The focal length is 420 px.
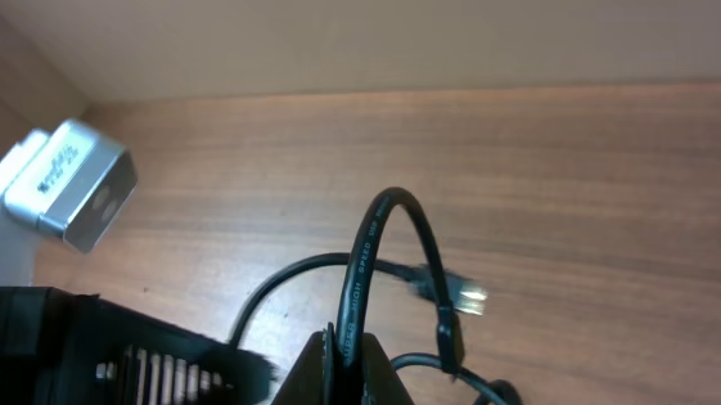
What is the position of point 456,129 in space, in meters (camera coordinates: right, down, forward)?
(0.118, -0.090, 0.515)

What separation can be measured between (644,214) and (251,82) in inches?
21.46

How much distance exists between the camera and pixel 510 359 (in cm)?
35.9

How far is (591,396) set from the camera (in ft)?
1.079

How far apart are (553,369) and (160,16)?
0.645 metres

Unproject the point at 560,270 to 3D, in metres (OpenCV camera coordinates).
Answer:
(0.184, 0.062, 0.388)

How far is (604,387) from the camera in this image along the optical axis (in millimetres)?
330

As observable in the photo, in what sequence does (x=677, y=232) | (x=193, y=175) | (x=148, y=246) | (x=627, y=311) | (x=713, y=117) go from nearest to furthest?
(x=627, y=311), (x=677, y=232), (x=713, y=117), (x=148, y=246), (x=193, y=175)

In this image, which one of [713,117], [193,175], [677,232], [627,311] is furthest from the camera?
[193,175]

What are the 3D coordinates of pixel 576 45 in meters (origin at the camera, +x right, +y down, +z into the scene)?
(0.235, -0.171, 0.458)

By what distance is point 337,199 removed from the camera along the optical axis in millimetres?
506

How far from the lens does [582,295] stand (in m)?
0.371

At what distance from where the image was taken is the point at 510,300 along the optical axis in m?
0.386

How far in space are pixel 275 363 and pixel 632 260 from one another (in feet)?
1.136

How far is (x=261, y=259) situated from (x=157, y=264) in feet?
0.503

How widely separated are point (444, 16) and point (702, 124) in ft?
0.936

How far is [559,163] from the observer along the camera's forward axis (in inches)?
17.66

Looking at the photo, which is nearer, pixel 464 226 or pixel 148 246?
pixel 464 226

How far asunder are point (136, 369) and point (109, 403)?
0.012 metres

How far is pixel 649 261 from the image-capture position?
1.218ft

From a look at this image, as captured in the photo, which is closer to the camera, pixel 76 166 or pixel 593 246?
pixel 76 166

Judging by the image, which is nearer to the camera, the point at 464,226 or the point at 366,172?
the point at 464,226

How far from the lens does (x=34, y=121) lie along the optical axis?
726mm
